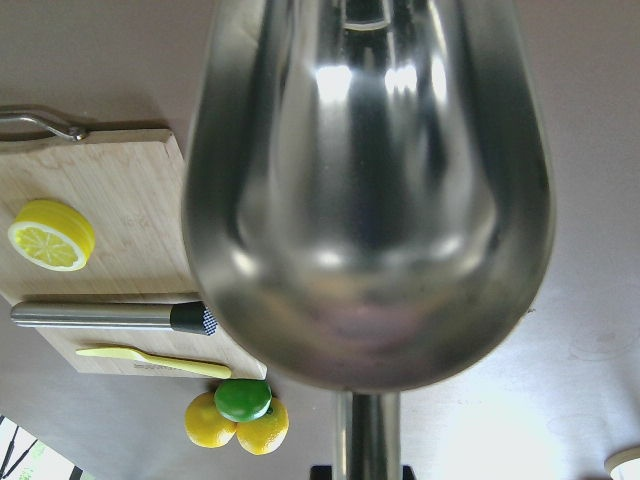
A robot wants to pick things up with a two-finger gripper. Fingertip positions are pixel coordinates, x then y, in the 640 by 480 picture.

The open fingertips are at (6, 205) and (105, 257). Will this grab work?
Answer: Yes

